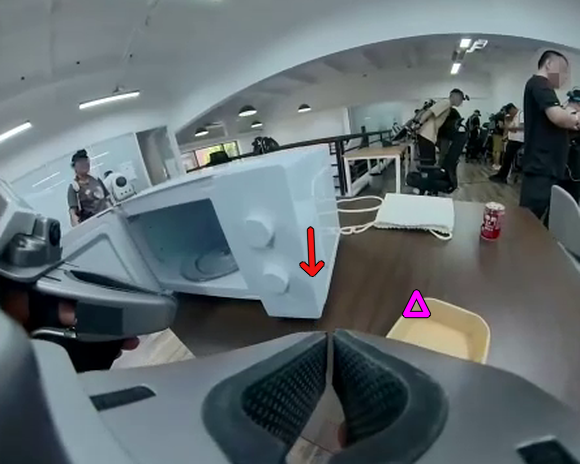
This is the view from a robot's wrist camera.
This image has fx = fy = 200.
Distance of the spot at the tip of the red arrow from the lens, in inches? 10.3
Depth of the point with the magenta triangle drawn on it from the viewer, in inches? 9.0
